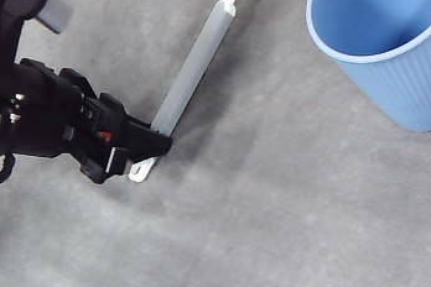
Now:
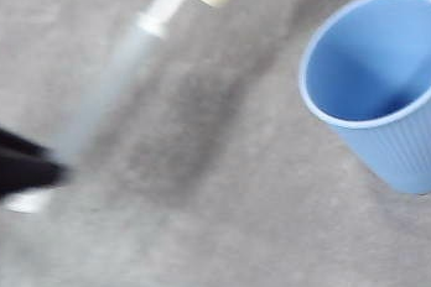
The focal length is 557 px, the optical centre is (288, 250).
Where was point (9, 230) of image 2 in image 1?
[24, 189]
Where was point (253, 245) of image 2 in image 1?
[266, 190]
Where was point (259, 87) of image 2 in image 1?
[263, 31]
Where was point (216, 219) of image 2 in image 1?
[228, 167]
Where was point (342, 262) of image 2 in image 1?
[355, 202]
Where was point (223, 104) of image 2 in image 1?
[228, 51]
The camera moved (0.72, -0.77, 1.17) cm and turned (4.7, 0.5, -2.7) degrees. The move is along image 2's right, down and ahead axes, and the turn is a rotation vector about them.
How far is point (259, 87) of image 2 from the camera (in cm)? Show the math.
Same point in image 1: (263, 31)
Lens distortion: small
Without the rotation = (263, 31) rotated by (-4.7, -0.5, 2.7) degrees = (268, 81)
Shift in x = 268 - 259 = 9 px, too small to triangulate
Estimated depth ~ 45.7 cm
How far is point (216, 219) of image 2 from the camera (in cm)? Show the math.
Same point in image 1: (228, 167)
Lens distortion: small
Without the rotation = (228, 167) rotated by (-4.7, -0.5, 2.7) degrees = (227, 210)
Shift in x = 227 - 216 = 11 px
Pixels from centre = 227 - 288 = -61 px
Depth = (focal length * move right - pixels from centre * move ahead) / shift = (557 * 0.72 - (-61) * 1.17) / 11 = (401.04 - (-71.37)) / 11 = 472.41 / 11 = 42.9 cm
